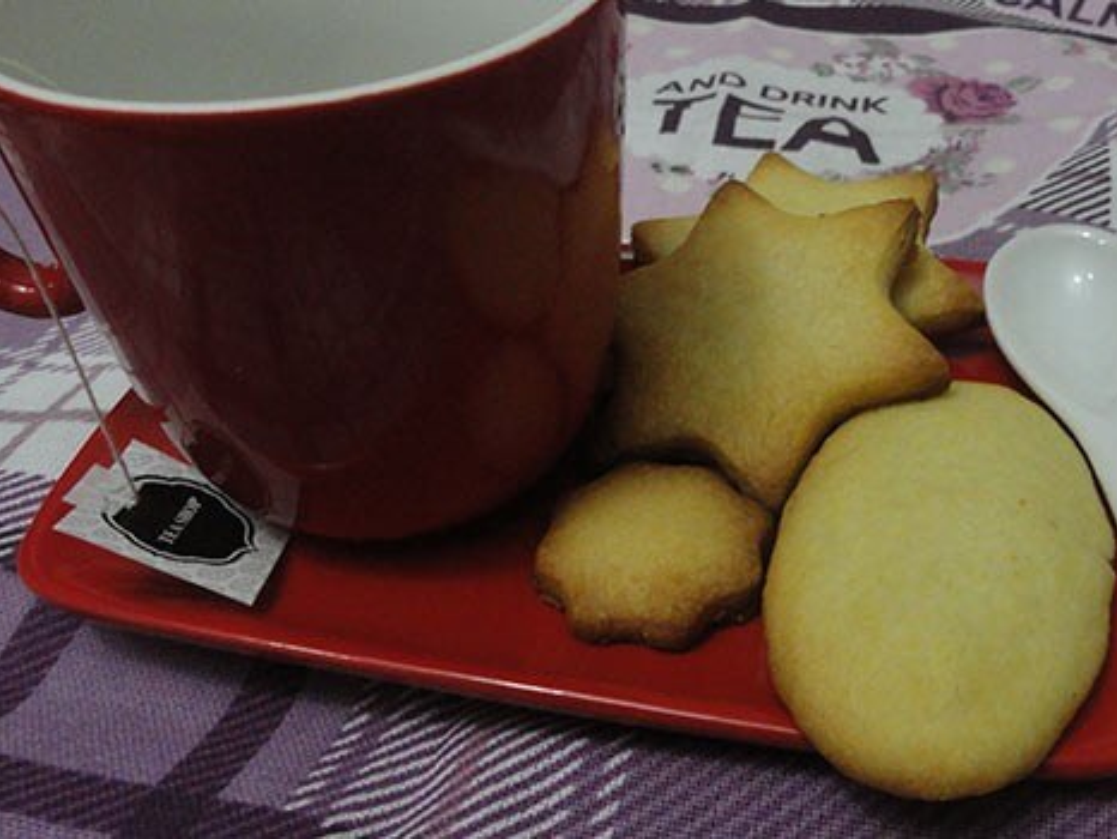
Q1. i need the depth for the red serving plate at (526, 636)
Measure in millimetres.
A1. 280

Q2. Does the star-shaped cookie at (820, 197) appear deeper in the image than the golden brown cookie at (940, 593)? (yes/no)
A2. Yes

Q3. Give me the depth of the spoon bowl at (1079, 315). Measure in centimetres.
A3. 33.8

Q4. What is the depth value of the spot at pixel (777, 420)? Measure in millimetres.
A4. 293

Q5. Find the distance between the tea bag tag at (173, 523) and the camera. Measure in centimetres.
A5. 29.5

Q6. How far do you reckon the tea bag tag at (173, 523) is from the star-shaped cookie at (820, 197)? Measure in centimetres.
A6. 14.5

